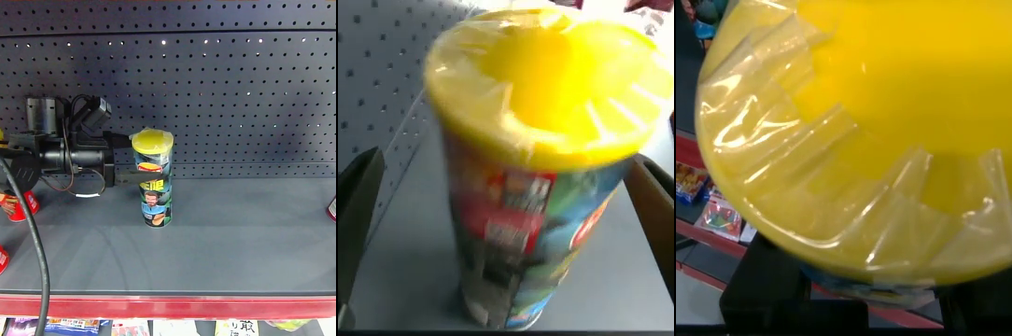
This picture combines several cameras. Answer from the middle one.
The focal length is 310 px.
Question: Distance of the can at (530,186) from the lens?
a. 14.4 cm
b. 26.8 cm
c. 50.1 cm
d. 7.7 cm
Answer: d

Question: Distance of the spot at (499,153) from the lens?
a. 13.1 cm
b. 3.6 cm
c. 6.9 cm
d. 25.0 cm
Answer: c

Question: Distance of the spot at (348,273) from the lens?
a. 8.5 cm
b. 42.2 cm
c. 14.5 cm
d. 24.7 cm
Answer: a

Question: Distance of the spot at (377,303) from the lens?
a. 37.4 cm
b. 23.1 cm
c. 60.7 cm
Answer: b

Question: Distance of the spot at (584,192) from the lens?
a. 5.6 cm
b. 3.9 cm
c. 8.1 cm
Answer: c

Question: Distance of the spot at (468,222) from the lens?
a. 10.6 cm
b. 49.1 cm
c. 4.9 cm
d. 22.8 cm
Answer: a

